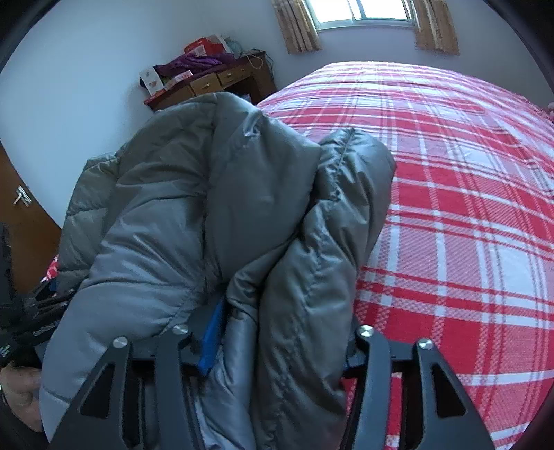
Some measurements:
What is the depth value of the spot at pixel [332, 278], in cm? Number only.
8.3
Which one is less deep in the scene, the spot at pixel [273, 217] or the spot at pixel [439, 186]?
spot at pixel [273, 217]
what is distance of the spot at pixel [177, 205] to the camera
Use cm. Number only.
12.0
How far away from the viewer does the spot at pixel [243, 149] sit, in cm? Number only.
10.9
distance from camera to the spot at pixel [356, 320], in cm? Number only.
8.4
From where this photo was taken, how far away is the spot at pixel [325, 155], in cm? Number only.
11.1
